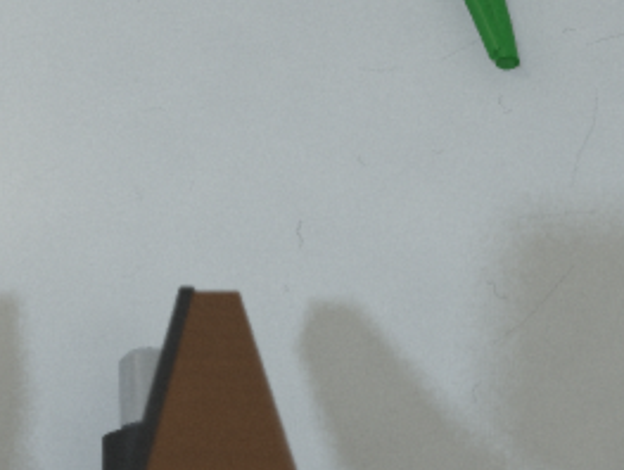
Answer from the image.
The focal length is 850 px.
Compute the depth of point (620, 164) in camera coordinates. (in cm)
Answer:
16.8 centimeters
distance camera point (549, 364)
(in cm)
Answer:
15.3 centimeters
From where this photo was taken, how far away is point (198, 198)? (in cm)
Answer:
16.9 centimeters
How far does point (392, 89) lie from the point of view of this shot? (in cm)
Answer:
17.8 centimeters
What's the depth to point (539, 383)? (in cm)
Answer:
15.2 centimeters
